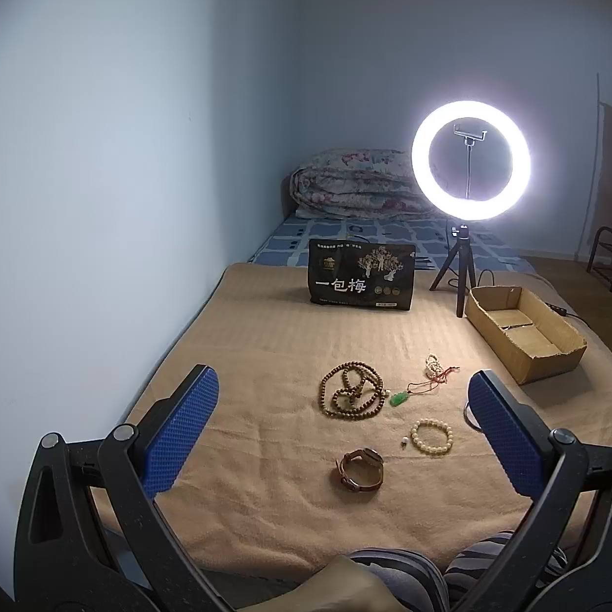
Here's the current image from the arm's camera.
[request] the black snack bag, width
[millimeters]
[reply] ~143 mm
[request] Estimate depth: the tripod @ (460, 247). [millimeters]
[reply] ~658 mm
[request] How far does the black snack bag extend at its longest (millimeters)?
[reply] ~237 mm
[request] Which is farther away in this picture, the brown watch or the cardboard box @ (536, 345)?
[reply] the cardboard box
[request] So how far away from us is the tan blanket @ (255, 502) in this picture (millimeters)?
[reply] ~281 mm
